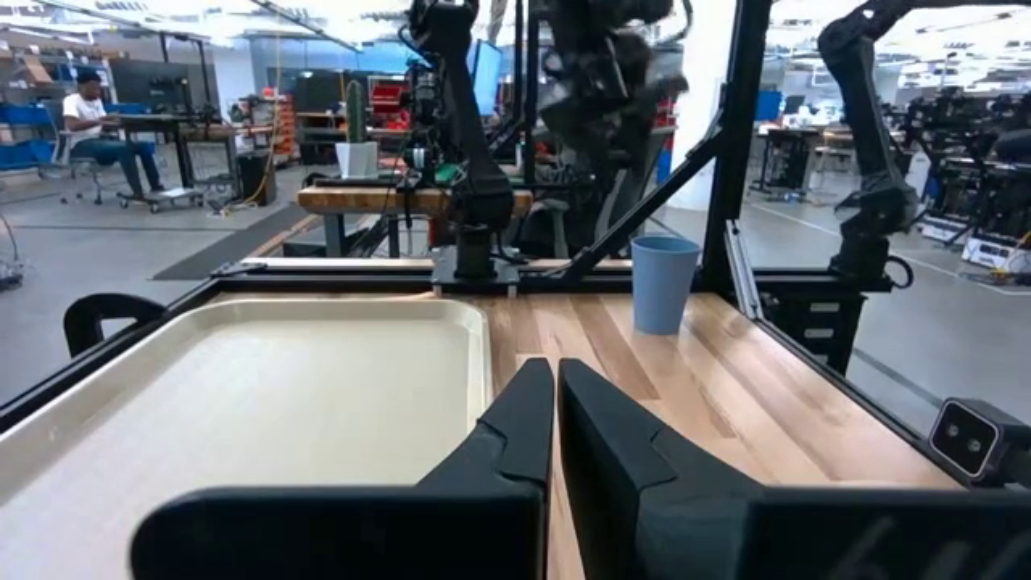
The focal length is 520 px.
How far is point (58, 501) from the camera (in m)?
0.341
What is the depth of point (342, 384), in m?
0.500
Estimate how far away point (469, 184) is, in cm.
71.9
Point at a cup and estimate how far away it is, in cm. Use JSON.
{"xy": [664, 255], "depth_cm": 60.3}
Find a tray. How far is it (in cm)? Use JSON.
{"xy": [281, 392], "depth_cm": 48.4}
